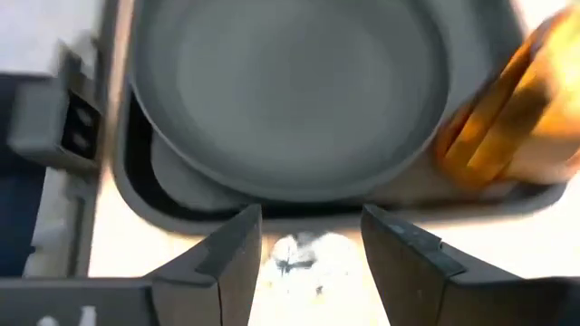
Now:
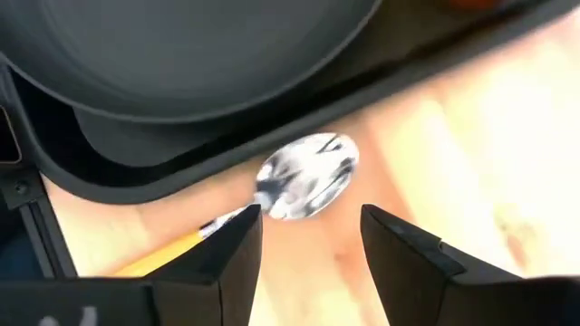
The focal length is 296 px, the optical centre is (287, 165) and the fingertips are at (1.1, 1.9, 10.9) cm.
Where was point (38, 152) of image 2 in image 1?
[119, 164]
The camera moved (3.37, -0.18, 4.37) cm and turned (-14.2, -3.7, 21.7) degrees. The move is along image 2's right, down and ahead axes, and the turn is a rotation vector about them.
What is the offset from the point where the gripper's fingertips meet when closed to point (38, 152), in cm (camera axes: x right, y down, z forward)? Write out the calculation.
Same point in image 1: (119, 164)
Lens distortion: small
With the camera's turn undone = (119, 164) rotated by (14.2, 3.7, -21.7) degrees = (140, 150)
Shift in x = 140 - 38 = 102 px
Pixels from centre = 140 - 287 = -147 px
Depth = (focal length * move right - pixels from centre * move ahead) / shift = (296 * 3.37 - (-147) * 4.37) / 102 = (997.52 - (-642.39)) / 102 = 1639.91 / 102 = 16.1 cm
Right of the camera: about -13.7 cm
Down from the camera: about -0.7 cm
From the fingertips = (right, down, depth) - fingertips = (-13.7, -0.7, 16.1) - (1.1, 1.9, 10.9) = (-14.8, -2.6, 5.2) cm
If I closed now, would that point be between the fingertips? no
